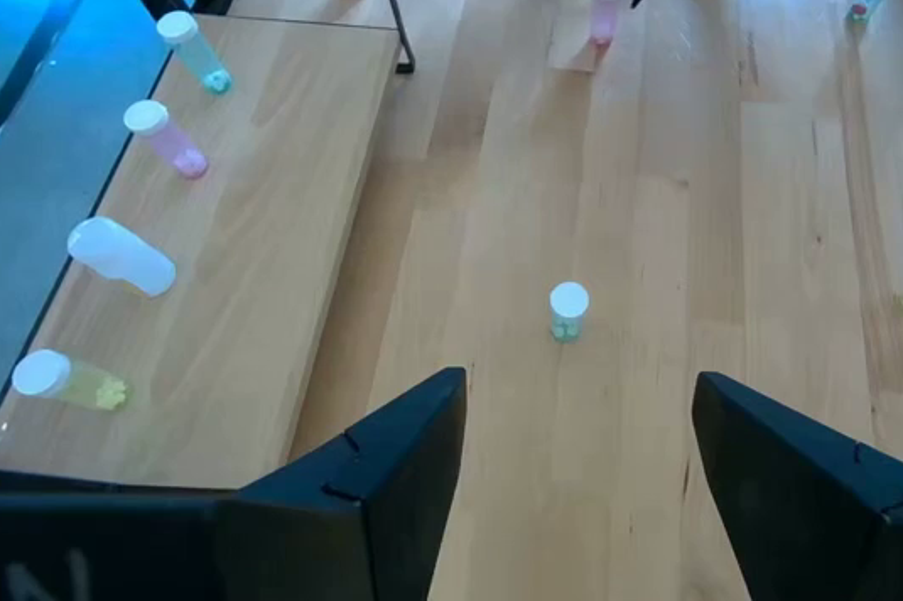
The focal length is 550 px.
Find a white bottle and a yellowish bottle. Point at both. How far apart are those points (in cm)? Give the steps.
White bottle: at (107, 245), depth ~ 34.4 cm
Yellowish bottle: at (53, 375), depth ~ 31.1 cm
Offset across the image ~ 7.8 cm
Depth offset = 34.4 - 31.1 = 3.3 cm
Straight-line distance = sqrt(offset across the image**2 + depth offset**2) = sqrt(7.8**2 + 3.3**2) = 8.5 cm
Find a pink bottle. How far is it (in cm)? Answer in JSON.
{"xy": [147, 120], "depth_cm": 37.2}
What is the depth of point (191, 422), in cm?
36.1
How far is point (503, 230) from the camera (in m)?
0.47
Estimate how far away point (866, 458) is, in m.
0.07
